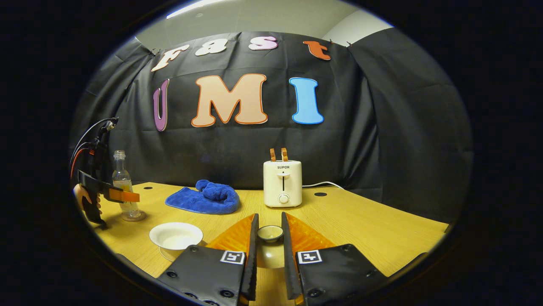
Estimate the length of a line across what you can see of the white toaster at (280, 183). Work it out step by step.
Real span ≈ 13.4 cm
Opposite edges: (263, 183), (301, 183)
Apparent span = 301 − 263 = 38 px
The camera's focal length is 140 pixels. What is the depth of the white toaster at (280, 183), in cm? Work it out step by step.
Distance = focal length × real span ÷ apparent span = 140 × 13.4 ÷ 38 = 49.4 cm
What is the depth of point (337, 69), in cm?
66.1
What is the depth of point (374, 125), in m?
0.563
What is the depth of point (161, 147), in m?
0.614
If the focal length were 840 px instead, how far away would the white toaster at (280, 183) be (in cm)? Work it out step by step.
Distance = focal length × real span ÷ apparent span = 840 × 13.4 ÷ 38 = 296.2 cm
